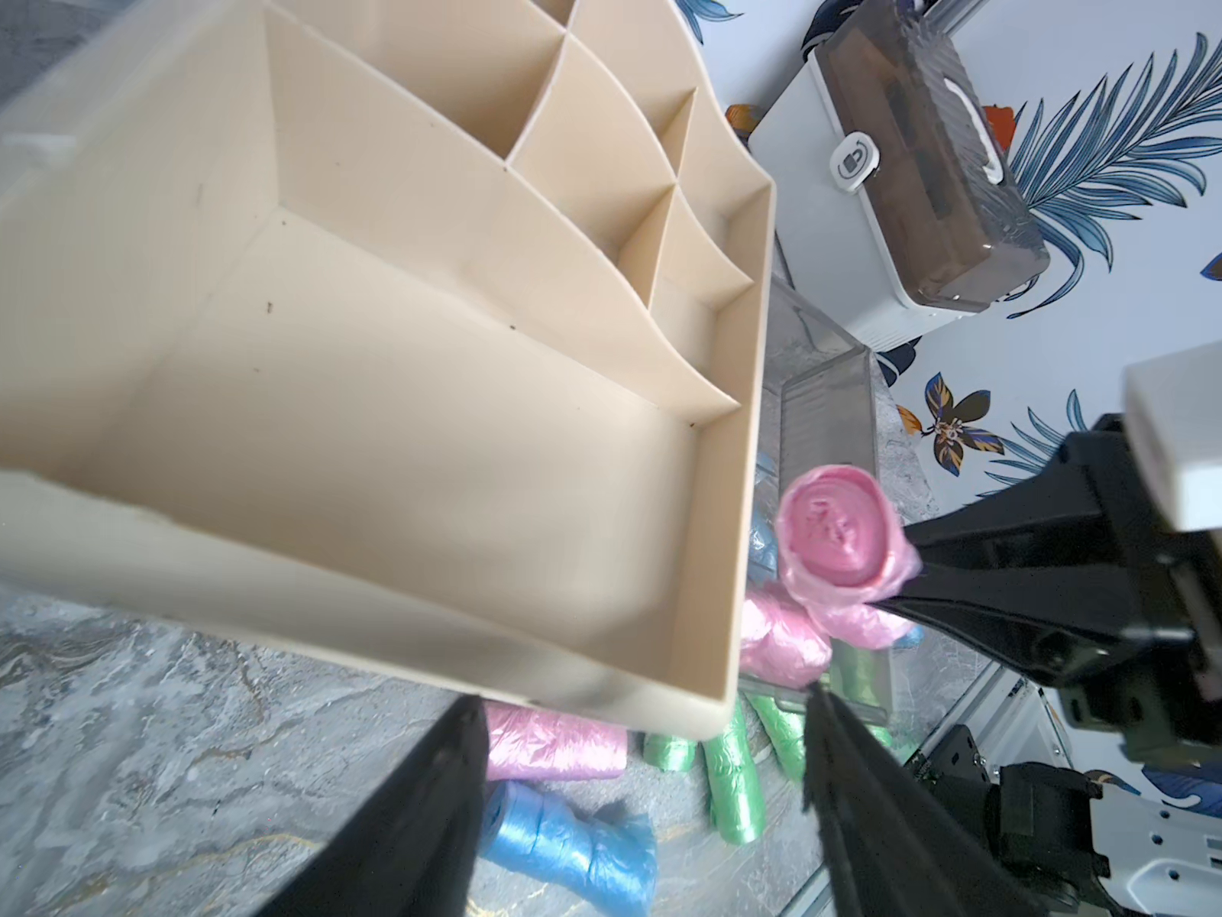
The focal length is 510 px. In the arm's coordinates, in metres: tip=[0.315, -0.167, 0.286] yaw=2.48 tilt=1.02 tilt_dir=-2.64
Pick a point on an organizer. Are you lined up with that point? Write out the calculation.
Organizer: at (349, 265)
Spot straight below the gripper: (604, 718)
Error right in the image ≈ -0.068 m
Error up in the image ≈ 0.098 m
Image right, in the arm's axes = (cos(yaw), sin(yaw)) = (cos(2.48), sin(2.48)) = (-0.789, 0.614)
Image up, in the arm's axes = (-sin(yaw), cos(yaw)) = (-0.614, -0.789)
Move = error right × image right + error up × image up = -0.068 × (-0.789, 0.614) + 0.098 × (-0.614, -0.789) = (-0.007, -0.119) m
Goal = tip + move = (0.315, -0.167) + (-0.007, -0.119) = (0.308, -0.286) m
Distance to move = √((-0.007)² + (-0.119)²) = 0.119 m
Lined up (within 0.02 m)? 0.119 ≥ 0.02, so no
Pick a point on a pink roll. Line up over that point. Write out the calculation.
Pink roll: at (542, 746)
Spot straight below the gripper: (604, 718)
Error right in the image ≈ 0.081 m (measured parallel to the ground, though from here the point appears left of the landing spot)
Error up in the image ≈ -0.027 m
Image right, in the arm's axes = (cos(yaw), sin(yaw)) = (cos(2.48), sin(2.48)) = (-0.789, 0.614)
Image up, in the arm's axes = (-sin(yaw), cos(yaw)) = (-0.614, -0.789)
Move = error right × image right + error up × image up = 0.081 × (-0.789, 0.614) + (-0.027) × (-0.614, -0.789) = (-0.047, 0.071) m
Goal = tip + move = (0.315, -0.167) + (-0.047, 0.071) = (0.268, -0.096) m
Distance to move = √((-0.047)² + 0.071²) = 0.085 m
Lined up before moving (within 0.02 m)? 0.085 ≥ 0.02, so no
